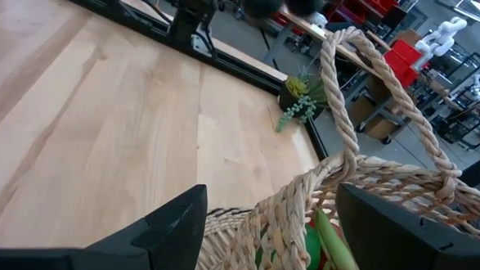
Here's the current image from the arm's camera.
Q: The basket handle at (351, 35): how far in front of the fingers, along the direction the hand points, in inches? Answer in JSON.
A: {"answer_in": 5.8}
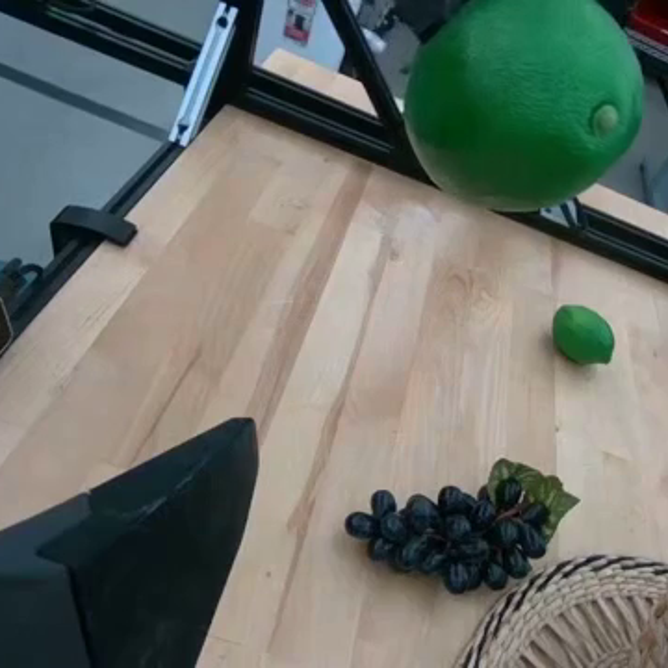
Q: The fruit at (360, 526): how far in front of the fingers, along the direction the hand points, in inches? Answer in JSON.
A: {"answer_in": 8.6}
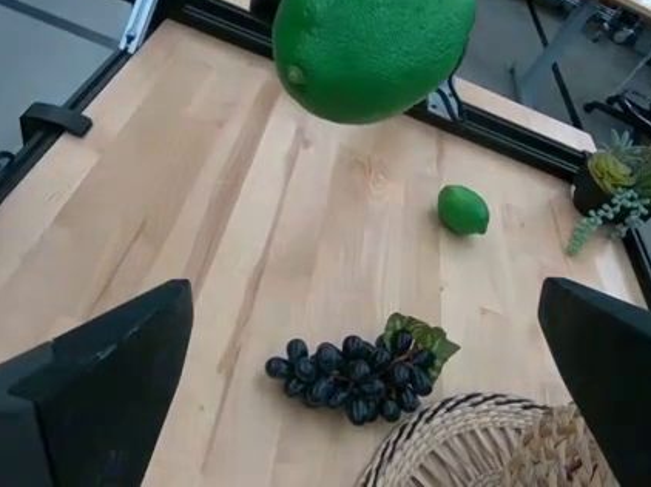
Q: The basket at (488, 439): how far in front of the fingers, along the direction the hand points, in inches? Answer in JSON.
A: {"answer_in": 9.2}
